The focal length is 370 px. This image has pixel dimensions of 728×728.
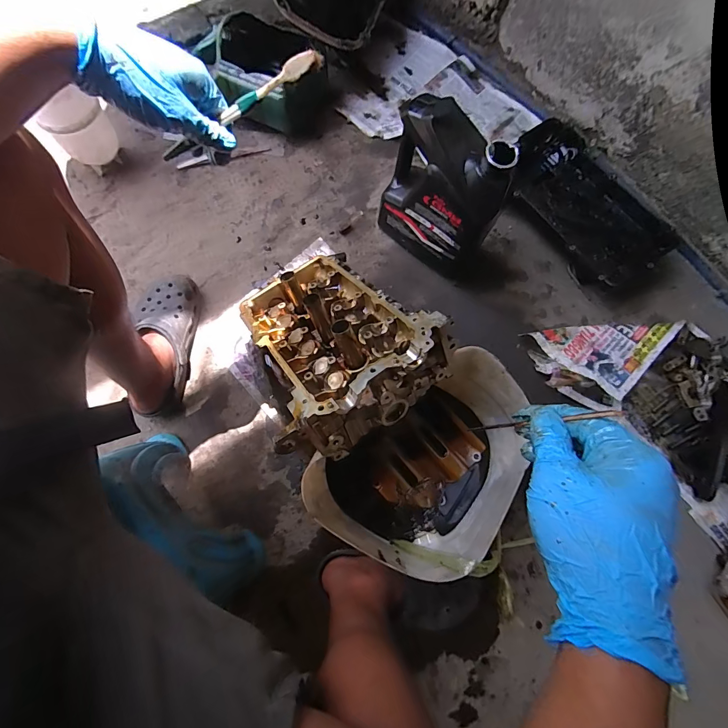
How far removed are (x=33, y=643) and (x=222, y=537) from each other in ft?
0.916

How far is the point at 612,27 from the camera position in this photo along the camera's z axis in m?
0.691

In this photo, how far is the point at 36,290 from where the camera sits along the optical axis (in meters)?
0.306

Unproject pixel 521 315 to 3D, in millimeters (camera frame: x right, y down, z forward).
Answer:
(326, -100, 774)

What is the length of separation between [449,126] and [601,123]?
513 mm

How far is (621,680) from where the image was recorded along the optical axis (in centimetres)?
16.4

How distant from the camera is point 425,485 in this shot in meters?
0.656

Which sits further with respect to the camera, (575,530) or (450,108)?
(450,108)

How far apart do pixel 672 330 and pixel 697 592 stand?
1.569ft

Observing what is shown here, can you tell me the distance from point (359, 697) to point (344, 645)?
81mm

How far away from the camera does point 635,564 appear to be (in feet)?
0.580

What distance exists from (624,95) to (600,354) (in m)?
0.517

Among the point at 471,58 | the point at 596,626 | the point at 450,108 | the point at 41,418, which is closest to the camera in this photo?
the point at 596,626

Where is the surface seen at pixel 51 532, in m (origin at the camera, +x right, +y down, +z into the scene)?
(-0.259, 0.140, 0.310)

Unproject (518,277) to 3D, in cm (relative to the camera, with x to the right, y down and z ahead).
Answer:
(32.9, -18.4, 79.7)

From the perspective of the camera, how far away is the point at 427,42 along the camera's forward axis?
92.0 cm

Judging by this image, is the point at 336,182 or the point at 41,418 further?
the point at 336,182

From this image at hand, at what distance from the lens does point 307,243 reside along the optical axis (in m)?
0.784

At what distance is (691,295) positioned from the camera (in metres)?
0.802

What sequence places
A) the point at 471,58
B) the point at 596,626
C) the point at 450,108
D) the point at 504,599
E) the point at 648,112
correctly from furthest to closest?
the point at 471,58 > the point at 648,112 > the point at 504,599 > the point at 450,108 > the point at 596,626

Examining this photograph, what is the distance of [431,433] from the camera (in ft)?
2.261

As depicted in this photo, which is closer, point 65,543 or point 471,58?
point 65,543

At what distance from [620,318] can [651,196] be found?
0.923 ft
